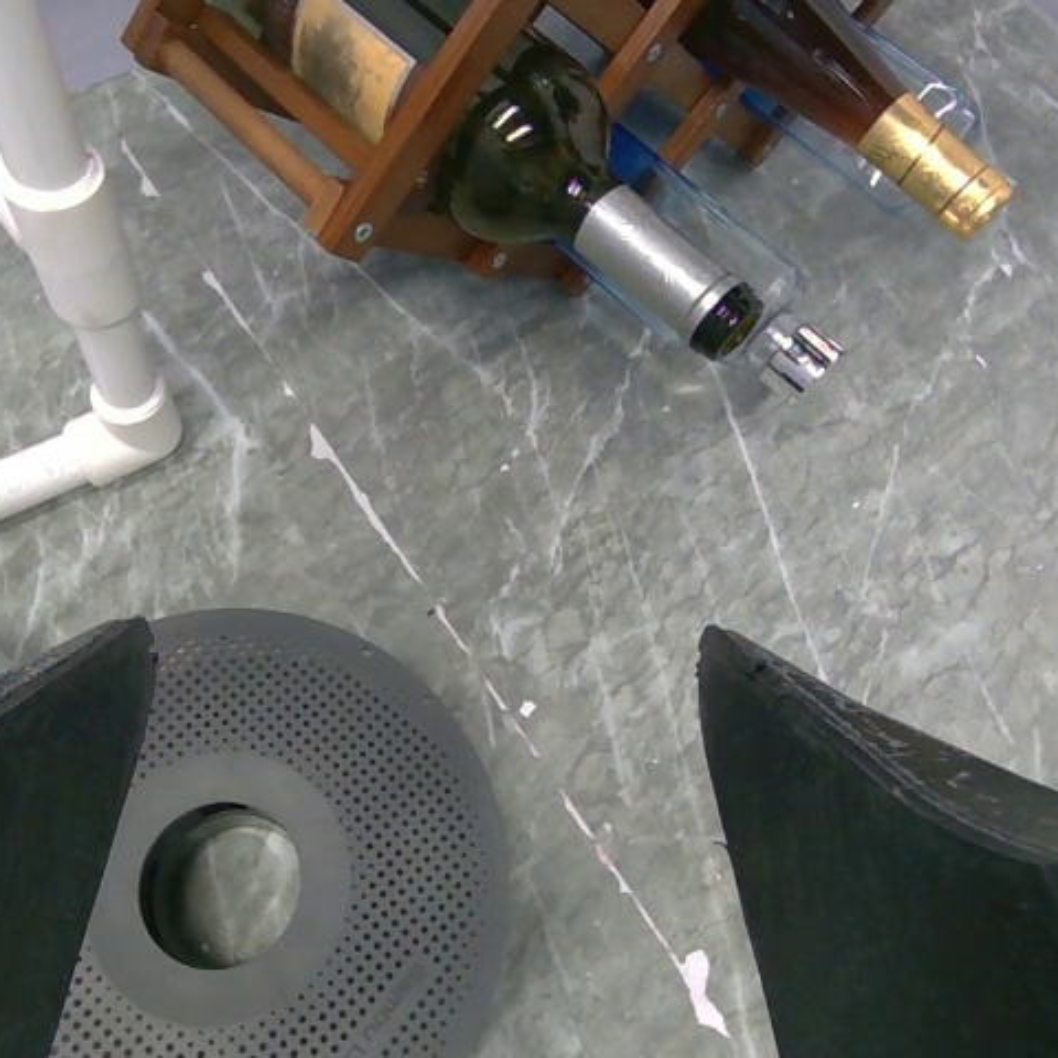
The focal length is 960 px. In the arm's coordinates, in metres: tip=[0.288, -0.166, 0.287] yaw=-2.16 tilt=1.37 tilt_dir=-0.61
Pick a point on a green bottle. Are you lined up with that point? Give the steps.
Green bottle: at (545, 166)
Going straight down, the gripper lands at: (397, 860)
Offset right in the image ≈ 0.043 m
Offset up in the image ≈ 0.224 m
Image right, in the arm's axes = (cos(yaw), sin(yaw)) = (cos(-2.16), sin(-2.16)) = (-0.556, -0.831)
Image up, in the arm's axes = (-sin(yaw), cos(yaw)) = (0.831, -0.556)
Move = offset right × image right + offset up × image up = 0.043 × (-0.556, -0.831) + 0.224 × (0.831, -0.556) = (0.162, -0.160) m
New position = tip + move = (0.288, -0.166) + (0.162, -0.160) = (0.450, -0.326) m
Length of the move = √(0.162² + (-0.160)²) = 0.228 m
Lined up (within 0.02 m)? 0.228 ≥ 0.02, so no
